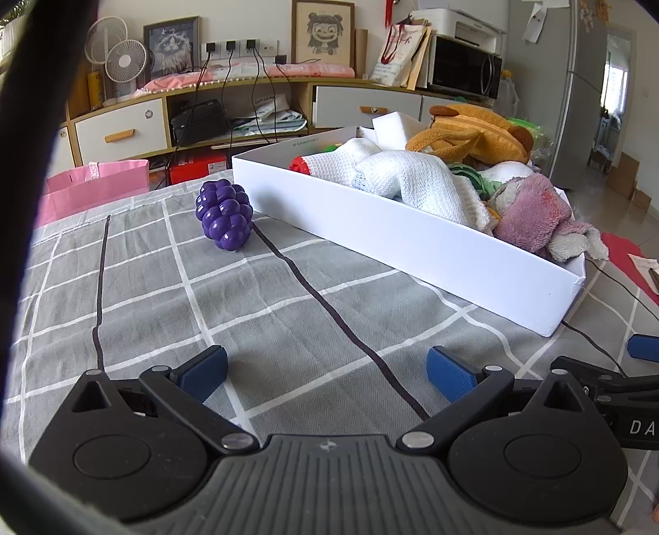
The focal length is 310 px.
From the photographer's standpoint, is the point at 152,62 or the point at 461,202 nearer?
the point at 461,202

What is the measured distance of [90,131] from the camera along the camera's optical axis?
0.69 metres

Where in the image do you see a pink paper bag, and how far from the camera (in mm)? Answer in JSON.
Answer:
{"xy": [98, 185], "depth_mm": 300}

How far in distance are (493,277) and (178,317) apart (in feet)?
0.59

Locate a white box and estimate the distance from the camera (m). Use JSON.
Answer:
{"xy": [412, 243], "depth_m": 0.179}

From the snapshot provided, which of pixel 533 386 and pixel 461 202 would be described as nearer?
pixel 533 386

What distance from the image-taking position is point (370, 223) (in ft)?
0.63

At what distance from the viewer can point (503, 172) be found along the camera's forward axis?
0.759 ft

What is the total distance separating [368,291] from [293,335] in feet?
0.18

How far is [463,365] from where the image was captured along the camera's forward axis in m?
0.10

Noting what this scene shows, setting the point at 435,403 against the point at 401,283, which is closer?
the point at 435,403

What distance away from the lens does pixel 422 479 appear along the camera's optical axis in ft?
0.16

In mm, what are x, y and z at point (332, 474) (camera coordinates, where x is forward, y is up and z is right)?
(51, -37, 1)

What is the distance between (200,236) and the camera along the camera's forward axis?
0.742 feet

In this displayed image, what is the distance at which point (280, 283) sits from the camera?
18.3 centimetres

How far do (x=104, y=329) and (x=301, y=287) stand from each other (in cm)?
12.6

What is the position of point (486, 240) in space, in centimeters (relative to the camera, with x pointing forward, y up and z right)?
(14.8, 2.1, 8.5)

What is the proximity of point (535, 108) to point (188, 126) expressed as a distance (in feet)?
4.84

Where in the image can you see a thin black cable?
(623, 286)

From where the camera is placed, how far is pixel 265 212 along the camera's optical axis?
24.9cm
